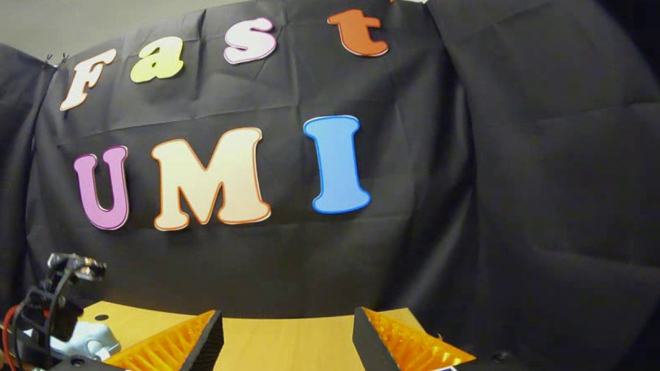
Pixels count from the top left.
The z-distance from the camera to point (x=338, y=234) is 0.772 meters.
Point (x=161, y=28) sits 0.820 meters from the camera.
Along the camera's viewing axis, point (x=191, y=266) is 0.723 meters out.
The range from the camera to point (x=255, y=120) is 0.803 meters.
